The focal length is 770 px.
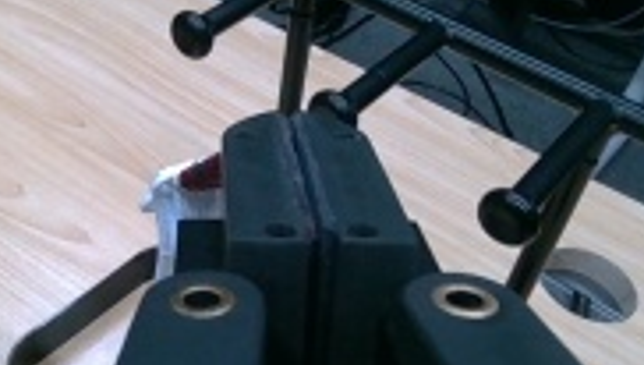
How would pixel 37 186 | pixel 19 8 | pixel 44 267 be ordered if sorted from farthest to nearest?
1. pixel 19 8
2. pixel 37 186
3. pixel 44 267

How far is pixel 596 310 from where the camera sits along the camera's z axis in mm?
414

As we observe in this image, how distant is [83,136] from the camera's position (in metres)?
0.432

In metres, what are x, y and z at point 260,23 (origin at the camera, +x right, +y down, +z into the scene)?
(-0.046, -0.116, 0.554)

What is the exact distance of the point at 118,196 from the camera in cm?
40.2

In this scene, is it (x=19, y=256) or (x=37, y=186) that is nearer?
(x=19, y=256)

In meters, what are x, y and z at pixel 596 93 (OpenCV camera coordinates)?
(0.063, -0.021, 0.189)

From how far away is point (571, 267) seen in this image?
17.29 inches

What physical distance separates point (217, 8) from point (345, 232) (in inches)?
4.97

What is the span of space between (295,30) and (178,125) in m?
0.234

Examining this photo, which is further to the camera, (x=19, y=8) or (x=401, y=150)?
(x=19, y=8)

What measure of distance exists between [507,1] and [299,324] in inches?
64.44

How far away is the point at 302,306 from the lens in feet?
0.267

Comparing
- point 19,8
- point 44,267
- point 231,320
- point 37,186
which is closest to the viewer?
point 231,320

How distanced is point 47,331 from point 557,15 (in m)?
1.856

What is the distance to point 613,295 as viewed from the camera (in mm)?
429

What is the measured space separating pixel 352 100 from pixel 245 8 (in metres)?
0.045

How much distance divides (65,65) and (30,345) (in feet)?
0.770

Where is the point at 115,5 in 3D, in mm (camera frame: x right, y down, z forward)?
(-151, -129, 542)

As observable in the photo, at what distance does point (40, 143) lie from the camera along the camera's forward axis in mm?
422

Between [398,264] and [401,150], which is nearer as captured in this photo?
[398,264]

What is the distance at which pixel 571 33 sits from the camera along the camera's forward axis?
1.913 metres

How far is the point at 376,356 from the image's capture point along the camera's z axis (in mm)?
83
